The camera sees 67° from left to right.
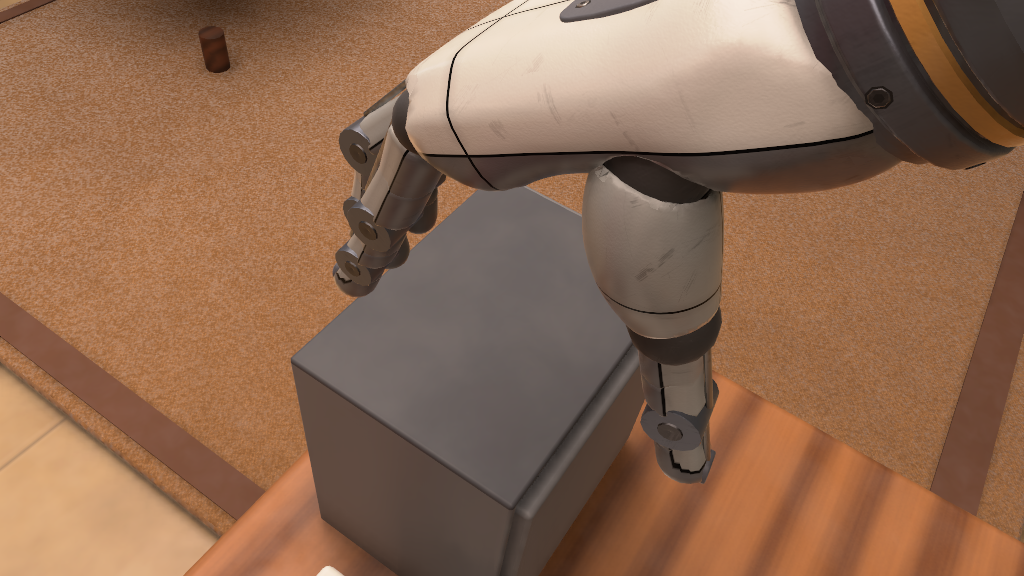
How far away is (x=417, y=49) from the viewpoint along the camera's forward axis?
2.11 meters

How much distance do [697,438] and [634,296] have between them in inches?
2.31

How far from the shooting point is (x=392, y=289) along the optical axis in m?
0.41

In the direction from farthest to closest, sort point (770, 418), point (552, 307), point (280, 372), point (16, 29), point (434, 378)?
point (16, 29)
point (280, 372)
point (770, 418)
point (552, 307)
point (434, 378)

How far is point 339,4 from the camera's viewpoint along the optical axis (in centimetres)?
221.6

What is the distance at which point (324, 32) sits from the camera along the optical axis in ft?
6.94

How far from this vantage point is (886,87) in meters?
0.12

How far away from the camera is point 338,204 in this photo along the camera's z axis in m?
1.69

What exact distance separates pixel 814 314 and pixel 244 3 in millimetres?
1709

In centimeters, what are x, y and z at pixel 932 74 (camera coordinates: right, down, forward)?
(6.1, -3.1, 11.3)

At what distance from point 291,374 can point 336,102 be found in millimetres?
810

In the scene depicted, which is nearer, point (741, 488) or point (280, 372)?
point (741, 488)

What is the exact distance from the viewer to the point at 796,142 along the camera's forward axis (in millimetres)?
129

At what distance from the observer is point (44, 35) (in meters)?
1.98

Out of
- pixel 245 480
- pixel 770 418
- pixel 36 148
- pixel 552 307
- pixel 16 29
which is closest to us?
pixel 552 307

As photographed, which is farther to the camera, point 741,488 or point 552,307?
point 741,488

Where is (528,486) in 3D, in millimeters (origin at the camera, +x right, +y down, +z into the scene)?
(7, 88, 343)

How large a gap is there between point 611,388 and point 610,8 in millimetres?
266

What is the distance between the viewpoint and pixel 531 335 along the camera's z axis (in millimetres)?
397

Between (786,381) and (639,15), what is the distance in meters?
1.46

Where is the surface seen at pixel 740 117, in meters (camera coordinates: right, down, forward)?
(0.038, -0.029, 0.131)

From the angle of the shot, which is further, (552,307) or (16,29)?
(16,29)

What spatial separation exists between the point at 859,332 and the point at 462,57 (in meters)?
1.61
